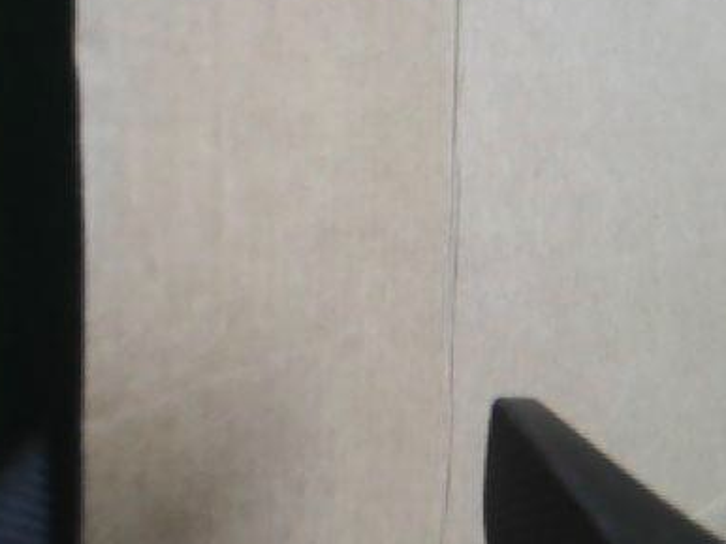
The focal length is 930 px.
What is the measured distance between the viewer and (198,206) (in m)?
0.124

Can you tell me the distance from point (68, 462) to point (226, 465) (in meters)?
0.027

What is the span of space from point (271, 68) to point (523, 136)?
0.075 m

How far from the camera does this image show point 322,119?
142 millimetres

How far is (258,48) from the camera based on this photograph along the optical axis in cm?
13.0

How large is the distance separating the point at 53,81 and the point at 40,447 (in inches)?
1.71

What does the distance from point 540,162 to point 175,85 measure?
0.100m

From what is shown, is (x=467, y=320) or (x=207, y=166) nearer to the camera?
(x=207, y=166)

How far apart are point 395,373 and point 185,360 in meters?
0.051

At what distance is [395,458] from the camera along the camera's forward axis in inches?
6.59

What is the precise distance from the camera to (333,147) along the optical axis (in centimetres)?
14.6

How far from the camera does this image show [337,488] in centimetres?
15.5

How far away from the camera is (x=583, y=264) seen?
21.7 centimetres

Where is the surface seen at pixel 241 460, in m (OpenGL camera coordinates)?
(-0.018, -0.027, -0.136)

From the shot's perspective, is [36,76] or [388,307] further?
[388,307]

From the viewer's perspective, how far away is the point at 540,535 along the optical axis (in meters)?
0.102

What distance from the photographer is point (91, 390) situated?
0.370 feet

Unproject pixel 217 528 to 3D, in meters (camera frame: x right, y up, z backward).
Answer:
(-0.021, -0.036, -0.133)

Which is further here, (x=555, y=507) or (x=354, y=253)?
(x=354, y=253)

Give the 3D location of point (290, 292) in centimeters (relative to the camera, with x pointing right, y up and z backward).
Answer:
(-1.1, -0.3, -14.1)

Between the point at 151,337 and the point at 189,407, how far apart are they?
0.012 meters
